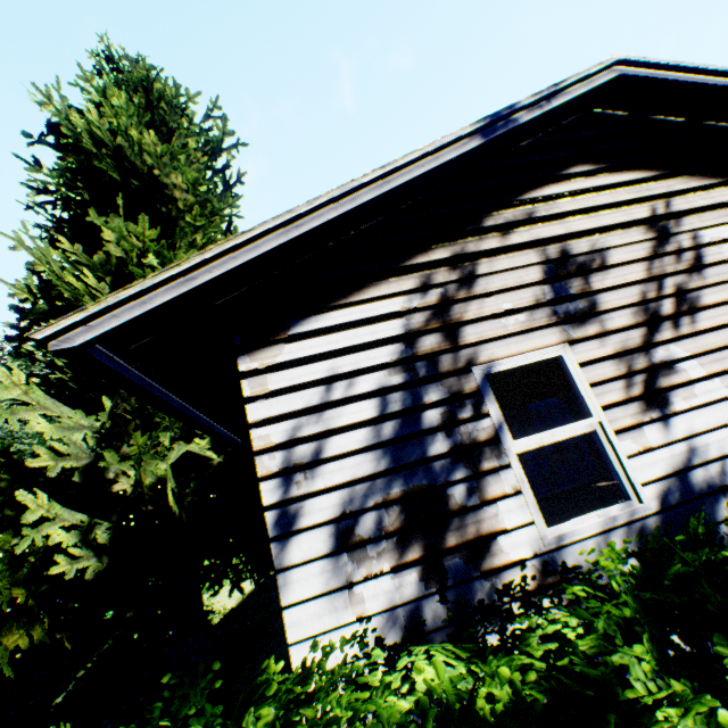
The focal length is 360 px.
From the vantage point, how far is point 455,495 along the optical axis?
3033 millimetres

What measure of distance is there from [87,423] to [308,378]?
6638mm

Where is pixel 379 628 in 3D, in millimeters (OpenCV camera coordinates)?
(112, 1934, 2662)

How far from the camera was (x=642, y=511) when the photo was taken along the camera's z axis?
3074 millimetres

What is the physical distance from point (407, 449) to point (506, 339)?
150 centimetres

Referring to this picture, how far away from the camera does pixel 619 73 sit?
175 inches

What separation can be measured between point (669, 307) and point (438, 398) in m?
2.77

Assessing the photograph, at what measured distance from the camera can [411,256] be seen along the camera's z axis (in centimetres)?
388

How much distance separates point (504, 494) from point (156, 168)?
12565 mm

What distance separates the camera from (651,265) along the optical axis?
4.05 m

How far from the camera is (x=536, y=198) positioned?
430 cm

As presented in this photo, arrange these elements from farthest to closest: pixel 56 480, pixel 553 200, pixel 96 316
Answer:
pixel 56 480 → pixel 553 200 → pixel 96 316

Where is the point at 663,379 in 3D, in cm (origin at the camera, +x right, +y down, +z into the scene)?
(293, 15, 355)

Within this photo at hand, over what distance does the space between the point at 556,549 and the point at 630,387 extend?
5.65ft

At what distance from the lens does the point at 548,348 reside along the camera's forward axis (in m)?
3.58

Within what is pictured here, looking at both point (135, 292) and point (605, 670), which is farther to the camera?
point (135, 292)

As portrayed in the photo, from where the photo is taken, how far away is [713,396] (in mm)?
3523

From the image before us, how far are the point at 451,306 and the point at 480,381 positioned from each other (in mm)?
828

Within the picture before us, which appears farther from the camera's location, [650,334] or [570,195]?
[570,195]

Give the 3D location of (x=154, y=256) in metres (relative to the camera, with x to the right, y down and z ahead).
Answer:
(-5.31, -2.72, 9.21)

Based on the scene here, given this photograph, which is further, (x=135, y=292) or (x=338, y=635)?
(x=135, y=292)

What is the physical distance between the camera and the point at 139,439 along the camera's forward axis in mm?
6008

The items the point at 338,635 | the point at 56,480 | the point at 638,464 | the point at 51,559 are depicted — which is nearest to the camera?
the point at 338,635
